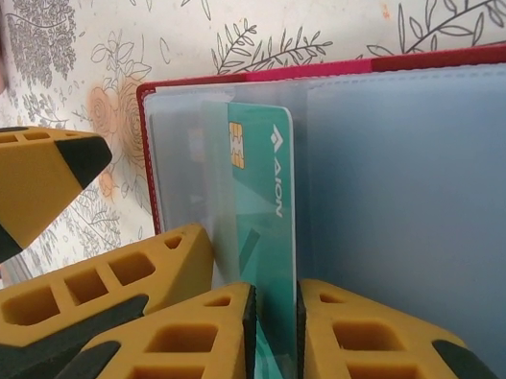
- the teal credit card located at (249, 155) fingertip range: 3.6 cm
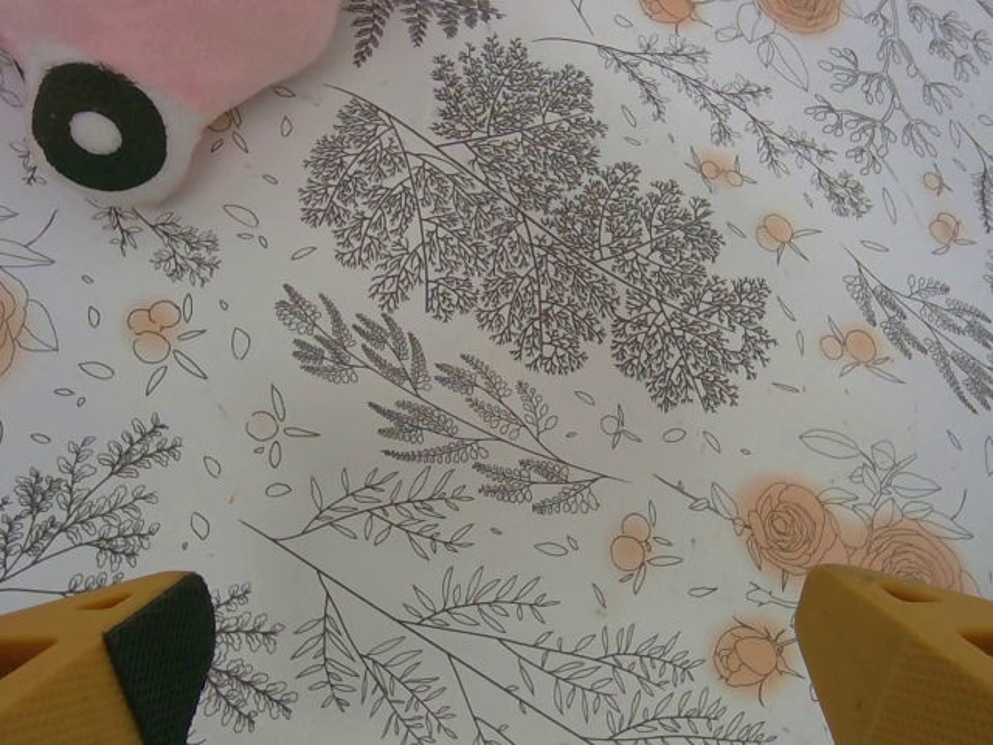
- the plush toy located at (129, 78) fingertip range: 14.3 cm
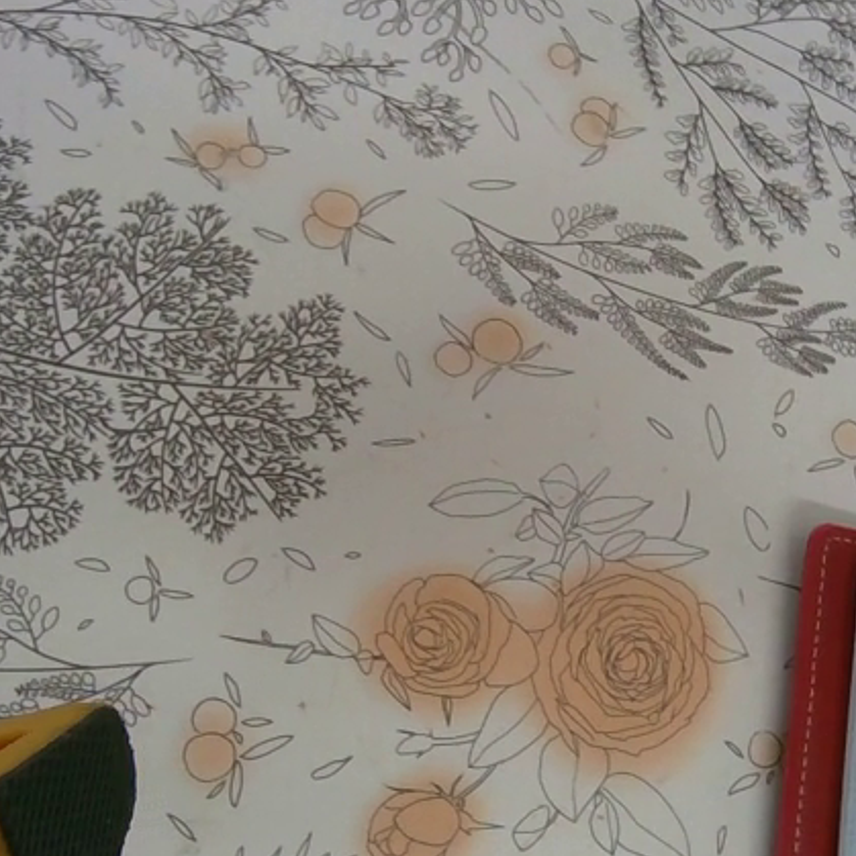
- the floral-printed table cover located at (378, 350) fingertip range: 10.8 cm
